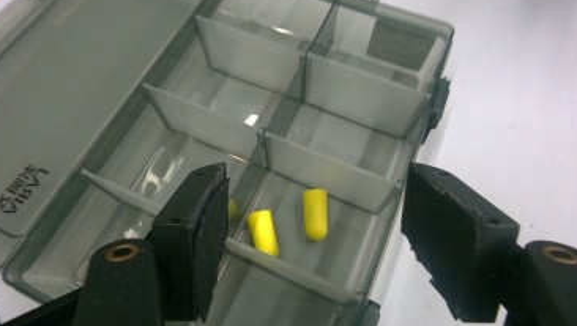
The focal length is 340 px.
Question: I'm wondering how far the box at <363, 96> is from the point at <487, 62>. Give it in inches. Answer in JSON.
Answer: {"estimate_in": 4.2}

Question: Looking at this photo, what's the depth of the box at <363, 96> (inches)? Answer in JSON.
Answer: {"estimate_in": 7.1}

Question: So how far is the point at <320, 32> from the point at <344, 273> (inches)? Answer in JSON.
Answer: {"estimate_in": 4.9}

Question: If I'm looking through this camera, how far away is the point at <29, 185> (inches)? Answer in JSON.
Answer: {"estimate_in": 6.6}

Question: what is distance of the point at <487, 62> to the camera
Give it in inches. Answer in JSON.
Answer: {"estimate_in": 8.8}

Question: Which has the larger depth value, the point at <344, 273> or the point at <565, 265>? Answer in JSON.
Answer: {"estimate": "point at <344, 273>"}

